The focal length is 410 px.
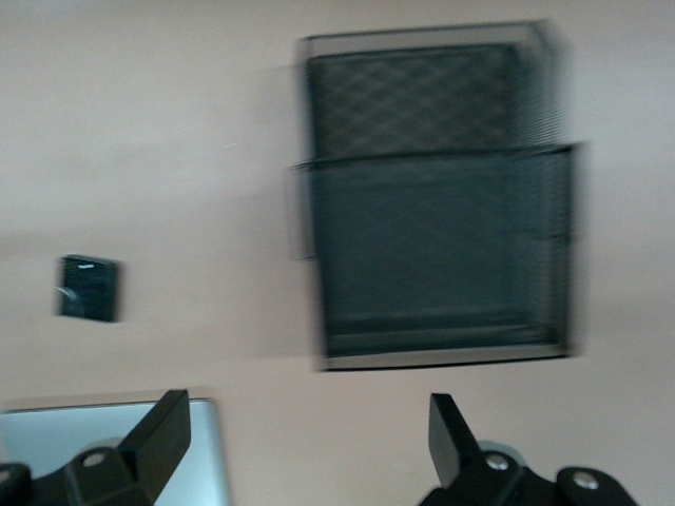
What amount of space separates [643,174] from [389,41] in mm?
351

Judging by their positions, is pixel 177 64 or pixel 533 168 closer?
pixel 533 168

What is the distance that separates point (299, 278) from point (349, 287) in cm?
6.6

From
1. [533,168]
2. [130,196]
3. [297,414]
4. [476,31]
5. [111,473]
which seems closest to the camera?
[111,473]

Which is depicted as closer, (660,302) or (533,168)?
(533,168)

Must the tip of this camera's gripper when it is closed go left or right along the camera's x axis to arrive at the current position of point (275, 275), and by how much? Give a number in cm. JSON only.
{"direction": "left", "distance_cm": 7.2}

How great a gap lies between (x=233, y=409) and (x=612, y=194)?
1.853ft

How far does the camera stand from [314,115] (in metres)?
0.494

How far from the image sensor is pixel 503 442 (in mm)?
551

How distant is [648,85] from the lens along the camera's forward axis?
19.02 inches

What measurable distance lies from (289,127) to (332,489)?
1.616ft

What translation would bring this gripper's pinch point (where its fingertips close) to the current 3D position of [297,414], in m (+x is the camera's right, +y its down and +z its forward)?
(-0.047, 0.158, 0.390)

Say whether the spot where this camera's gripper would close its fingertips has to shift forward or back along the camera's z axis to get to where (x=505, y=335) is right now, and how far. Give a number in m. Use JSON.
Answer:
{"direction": "forward", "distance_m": 0.278}

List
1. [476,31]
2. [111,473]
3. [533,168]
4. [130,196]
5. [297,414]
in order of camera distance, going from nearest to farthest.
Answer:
[111,473]
[533,168]
[476,31]
[130,196]
[297,414]

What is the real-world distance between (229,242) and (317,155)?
0.158m

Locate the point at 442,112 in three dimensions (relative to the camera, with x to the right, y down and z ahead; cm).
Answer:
(12.4, -17.2, 49.2)

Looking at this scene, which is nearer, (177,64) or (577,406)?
(177,64)

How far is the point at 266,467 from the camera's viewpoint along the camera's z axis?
1.853 feet

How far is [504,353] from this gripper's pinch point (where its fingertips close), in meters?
0.284

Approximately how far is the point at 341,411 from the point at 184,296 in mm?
260

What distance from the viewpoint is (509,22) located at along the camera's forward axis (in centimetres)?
47.7

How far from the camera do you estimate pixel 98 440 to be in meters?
0.562

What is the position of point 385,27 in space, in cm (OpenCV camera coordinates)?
(5.4, -26.9, 48.0)

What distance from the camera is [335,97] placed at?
491 mm

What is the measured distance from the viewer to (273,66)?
49.0 centimetres

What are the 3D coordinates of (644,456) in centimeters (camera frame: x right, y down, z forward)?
(41.3, 27.4, 54.8)

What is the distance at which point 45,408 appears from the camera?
562 millimetres
